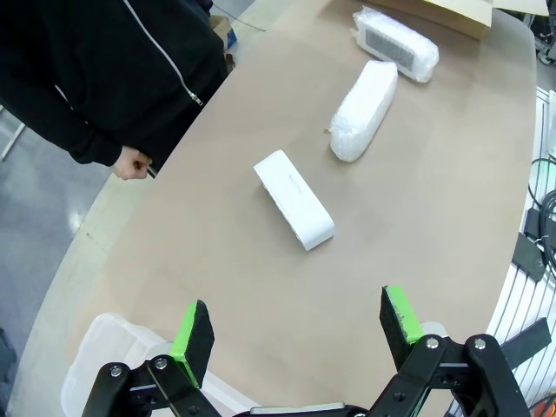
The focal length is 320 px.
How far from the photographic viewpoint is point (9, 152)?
1960mm

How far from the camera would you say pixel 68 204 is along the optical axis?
5.375ft

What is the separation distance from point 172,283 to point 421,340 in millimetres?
433

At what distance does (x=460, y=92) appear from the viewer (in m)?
0.48

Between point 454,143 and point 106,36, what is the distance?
601 millimetres

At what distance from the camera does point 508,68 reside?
486mm

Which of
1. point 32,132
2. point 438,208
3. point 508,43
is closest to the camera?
point 438,208

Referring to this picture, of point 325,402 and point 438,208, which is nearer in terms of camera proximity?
point 325,402

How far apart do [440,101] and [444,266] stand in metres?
0.29

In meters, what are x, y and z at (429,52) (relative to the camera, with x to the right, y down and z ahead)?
(0.252, -0.263, 0.431)

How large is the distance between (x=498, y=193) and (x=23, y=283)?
7.614 ft

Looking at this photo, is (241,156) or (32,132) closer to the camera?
(241,156)

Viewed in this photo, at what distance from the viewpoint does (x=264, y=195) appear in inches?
19.09

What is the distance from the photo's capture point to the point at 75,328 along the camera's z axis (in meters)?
0.47

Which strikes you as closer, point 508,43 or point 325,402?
point 325,402

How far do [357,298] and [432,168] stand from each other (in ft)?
0.77

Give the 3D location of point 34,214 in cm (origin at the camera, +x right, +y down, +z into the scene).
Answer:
(-163.4, 1.5, 167.6)

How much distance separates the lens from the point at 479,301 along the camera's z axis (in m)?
0.38

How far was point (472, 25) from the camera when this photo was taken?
19.14 inches

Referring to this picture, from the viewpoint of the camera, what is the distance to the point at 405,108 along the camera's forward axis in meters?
0.49

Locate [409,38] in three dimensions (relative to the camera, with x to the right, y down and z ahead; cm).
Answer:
(22.5, -29.4, 44.5)

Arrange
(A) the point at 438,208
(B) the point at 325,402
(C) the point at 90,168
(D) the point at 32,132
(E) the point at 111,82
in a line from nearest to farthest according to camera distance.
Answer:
(B) the point at 325,402
(A) the point at 438,208
(E) the point at 111,82
(C) the point at 90,168
(D) the point at 32,132

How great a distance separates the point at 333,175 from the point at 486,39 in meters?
0.51
